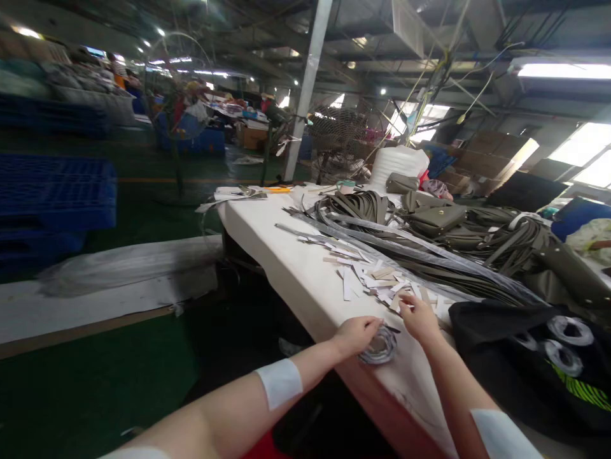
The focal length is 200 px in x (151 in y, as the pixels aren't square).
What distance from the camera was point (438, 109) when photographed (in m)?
5.77

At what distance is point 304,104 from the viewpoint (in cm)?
92.3

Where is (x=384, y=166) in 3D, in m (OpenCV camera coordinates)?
(0.558, -0.588, 1.312)

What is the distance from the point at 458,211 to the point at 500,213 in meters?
0.27

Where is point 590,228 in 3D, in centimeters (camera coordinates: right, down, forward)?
(200.7, -1.1, 101.2)

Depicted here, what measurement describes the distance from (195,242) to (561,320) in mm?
1799

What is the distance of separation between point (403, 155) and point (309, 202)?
2.617 ft

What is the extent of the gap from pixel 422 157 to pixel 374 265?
3.647 ft

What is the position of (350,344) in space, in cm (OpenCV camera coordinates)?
(8.6, 28.2, 36.1)

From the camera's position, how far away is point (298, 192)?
3.487 ft

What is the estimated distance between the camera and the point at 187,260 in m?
1.42

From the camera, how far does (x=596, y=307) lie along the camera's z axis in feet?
1.58

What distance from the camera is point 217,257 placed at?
1.43 meters

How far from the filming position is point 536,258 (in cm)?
63.5

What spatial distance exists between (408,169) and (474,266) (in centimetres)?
98.7

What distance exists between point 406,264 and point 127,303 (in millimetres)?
1426

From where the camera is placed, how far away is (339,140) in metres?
1.38

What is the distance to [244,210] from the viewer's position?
2.926 ft
